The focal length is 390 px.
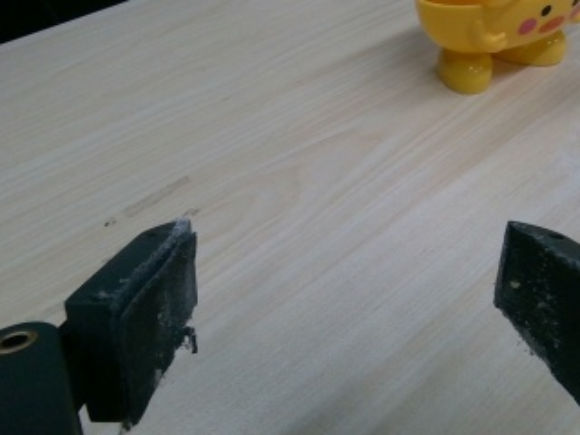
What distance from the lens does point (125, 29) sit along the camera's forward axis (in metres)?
0.386

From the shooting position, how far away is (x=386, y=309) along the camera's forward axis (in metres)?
0.166

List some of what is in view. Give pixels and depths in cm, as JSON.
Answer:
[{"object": "yellow toy", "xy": [508, 42], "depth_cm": 22.1}]

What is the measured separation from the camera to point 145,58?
0.342 meters

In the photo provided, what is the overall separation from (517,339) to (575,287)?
0.304 ft

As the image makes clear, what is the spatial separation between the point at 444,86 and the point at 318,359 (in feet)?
0.662

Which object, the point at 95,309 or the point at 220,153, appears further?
the point at 220,153

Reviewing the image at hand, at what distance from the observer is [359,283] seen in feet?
0.577

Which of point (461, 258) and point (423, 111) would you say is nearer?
point (461, 258)

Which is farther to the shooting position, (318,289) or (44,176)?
(44,176)

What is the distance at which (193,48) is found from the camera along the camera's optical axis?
13.50 inches

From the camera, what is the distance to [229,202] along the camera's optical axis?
8.64 inches

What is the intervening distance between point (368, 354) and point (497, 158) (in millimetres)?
134

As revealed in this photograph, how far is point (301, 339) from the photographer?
16.3cm

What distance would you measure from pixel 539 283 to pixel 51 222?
23.9 centimetres

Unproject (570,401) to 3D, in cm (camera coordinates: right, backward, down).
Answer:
(9.9, -13.3, 6.5)

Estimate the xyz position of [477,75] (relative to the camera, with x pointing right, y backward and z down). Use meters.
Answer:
(0.119, -0.242, -0.090)

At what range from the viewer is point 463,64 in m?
0.241
